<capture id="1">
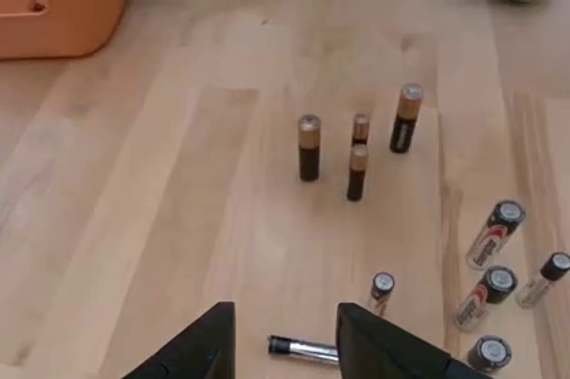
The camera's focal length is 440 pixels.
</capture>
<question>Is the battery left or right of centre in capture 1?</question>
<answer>right</answer>
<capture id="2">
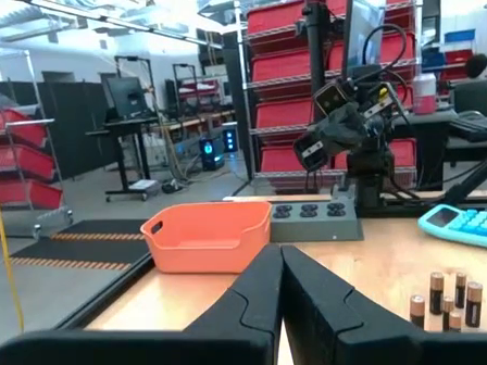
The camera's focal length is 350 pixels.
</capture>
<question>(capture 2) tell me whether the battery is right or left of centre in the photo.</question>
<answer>right</answer>
